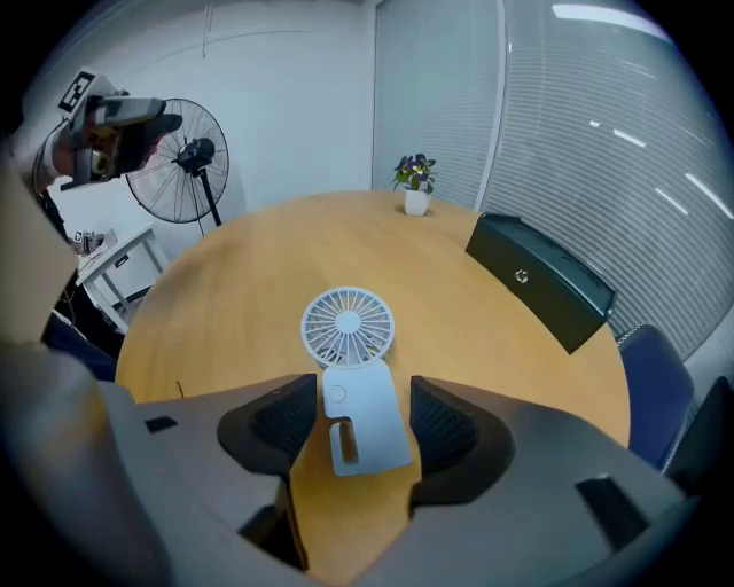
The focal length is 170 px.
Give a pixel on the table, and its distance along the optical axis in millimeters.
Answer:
(228, 302), 192 millimeters

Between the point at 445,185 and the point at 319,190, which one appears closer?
the point at 445,185

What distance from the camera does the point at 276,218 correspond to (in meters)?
0.435

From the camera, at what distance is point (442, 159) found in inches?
31.07

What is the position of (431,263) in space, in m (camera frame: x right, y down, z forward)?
(0.112, -0.044, 0.279)

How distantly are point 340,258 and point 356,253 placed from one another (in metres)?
0.030

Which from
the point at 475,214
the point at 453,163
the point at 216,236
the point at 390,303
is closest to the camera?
the point at 390,303

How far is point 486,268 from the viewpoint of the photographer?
26.9cm

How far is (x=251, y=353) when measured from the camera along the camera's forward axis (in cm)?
14.5

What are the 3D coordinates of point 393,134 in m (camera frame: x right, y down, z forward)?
(0.213, -1.149, 1.024)

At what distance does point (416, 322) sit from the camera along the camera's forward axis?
186 mm

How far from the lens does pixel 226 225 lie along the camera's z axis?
42.0 centimetres

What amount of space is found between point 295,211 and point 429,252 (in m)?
0.407

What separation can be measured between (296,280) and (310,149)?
1606mm

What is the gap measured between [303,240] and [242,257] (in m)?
0.120

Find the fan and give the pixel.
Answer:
(348, 328)

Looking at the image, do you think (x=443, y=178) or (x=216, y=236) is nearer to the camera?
(x=216, y=236)

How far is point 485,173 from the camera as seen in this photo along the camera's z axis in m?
0.612

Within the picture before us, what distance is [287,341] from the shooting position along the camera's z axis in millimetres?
159
